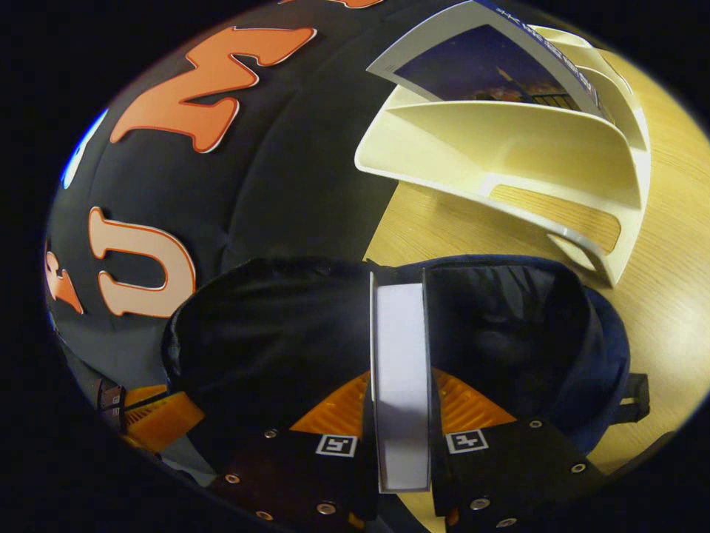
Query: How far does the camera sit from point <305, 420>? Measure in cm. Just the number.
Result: 8.2
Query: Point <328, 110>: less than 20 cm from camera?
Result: No.
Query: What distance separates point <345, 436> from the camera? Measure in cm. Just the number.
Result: 6.7
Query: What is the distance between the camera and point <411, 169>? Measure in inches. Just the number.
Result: 9.5
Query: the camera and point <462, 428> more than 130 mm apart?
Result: No.
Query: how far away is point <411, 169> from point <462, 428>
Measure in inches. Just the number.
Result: 10.4
